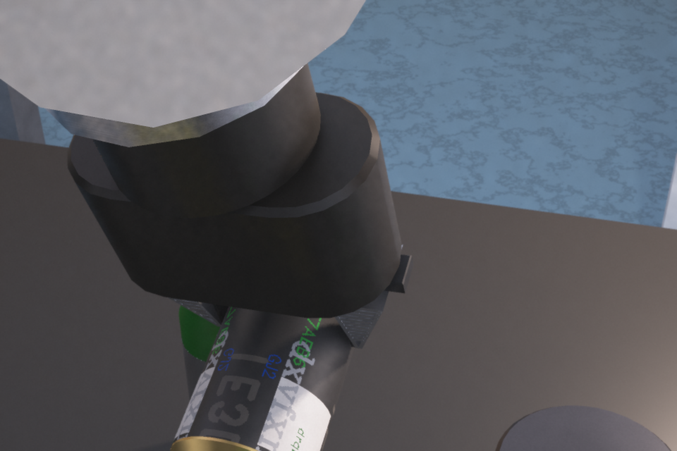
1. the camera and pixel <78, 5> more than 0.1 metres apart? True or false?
True
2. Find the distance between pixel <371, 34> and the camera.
3.097 metres
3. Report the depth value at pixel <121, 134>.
0.249 metres
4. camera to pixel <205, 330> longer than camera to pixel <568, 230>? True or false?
False
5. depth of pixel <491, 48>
2.996 metres
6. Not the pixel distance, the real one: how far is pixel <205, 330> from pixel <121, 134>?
0.251 metres
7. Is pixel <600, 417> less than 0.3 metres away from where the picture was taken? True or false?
False
